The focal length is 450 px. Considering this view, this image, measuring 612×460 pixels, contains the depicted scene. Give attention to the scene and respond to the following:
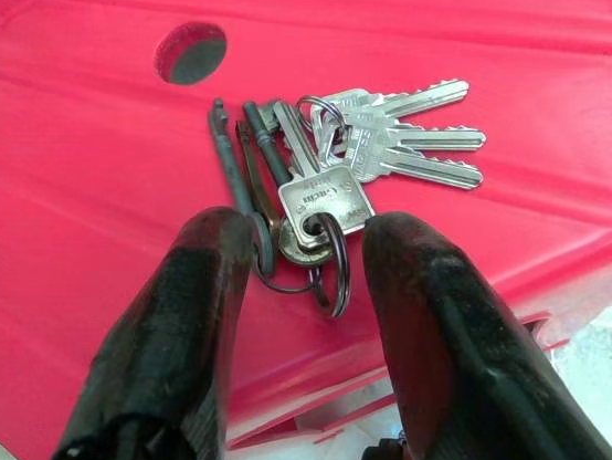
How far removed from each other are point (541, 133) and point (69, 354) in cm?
16.9

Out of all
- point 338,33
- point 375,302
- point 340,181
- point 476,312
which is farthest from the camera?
point 338,33

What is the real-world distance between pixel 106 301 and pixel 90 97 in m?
0.091

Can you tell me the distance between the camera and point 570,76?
0.128 m

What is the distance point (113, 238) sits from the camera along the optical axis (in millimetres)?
159

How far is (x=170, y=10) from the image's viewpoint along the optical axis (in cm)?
18.5

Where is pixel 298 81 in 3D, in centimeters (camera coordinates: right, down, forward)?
(-0.3, -5.2, 15.4)

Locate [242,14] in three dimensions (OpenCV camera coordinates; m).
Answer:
(-0.026, -0.085, 0.172)

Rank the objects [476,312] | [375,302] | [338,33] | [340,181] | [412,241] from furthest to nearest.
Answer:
[338,33]
[340,181]
[375,302]
[412,241]
[476,312]

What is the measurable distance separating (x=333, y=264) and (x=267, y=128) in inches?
2.05

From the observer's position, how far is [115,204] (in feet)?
0.535

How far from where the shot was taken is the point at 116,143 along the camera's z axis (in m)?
0.172

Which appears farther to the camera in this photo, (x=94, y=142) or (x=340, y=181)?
(x=94, y=142)

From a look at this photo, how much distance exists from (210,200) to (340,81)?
0.060 metres

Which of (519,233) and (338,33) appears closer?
(519,233)

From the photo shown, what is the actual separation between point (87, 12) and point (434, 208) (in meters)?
0.186

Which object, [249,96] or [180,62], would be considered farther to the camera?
[180,62]

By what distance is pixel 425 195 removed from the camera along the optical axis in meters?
0.130

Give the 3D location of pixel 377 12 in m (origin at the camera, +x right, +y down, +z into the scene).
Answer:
(0.024, -0.075, 0.151)

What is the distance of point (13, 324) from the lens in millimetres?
166

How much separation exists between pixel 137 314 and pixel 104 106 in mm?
148

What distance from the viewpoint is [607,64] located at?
12.6cm

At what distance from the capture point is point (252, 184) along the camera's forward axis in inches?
5.56
